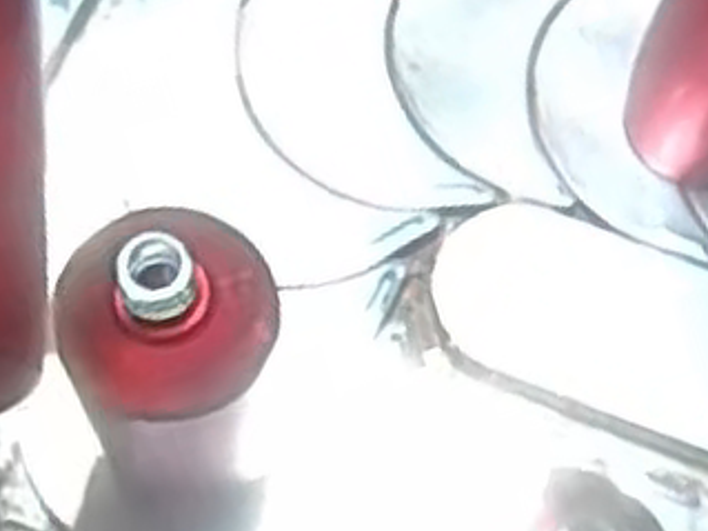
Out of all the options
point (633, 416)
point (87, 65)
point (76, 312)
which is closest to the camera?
point (76, 312)

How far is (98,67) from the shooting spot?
77.6 centimetres

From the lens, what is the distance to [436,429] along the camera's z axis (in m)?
0.712

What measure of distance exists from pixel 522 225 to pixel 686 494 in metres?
0.148

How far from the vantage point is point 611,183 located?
0.756m

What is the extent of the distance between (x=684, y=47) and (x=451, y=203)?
0.131 meters

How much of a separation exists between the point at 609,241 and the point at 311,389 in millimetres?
156

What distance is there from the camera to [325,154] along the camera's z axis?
0.749 meters

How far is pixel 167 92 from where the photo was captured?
0.765 metres

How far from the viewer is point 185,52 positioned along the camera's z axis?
77.5 centimetres

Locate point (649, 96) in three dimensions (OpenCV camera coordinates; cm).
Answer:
(14.1, -8.0, 73.4)

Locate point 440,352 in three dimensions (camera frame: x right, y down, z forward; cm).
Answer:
(4.1, 4.1, 72.0)

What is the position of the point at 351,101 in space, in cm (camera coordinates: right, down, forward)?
(-0.1, -8.1, 76.2)

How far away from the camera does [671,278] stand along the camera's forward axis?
71.0 centimetres

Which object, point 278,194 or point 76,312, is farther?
point 278,194

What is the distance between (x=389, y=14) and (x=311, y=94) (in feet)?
0.199

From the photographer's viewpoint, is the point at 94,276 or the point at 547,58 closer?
the point at 94,276

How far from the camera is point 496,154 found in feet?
2.483

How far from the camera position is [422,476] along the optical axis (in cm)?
70.6

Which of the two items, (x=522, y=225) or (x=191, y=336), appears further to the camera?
(x=522, y=225)

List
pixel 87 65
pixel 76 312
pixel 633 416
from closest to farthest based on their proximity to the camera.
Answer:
pixel 76 312 → pixel 633 416 → pixel 87 65

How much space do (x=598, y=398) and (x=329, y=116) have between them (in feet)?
0.630

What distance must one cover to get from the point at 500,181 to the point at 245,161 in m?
0.125
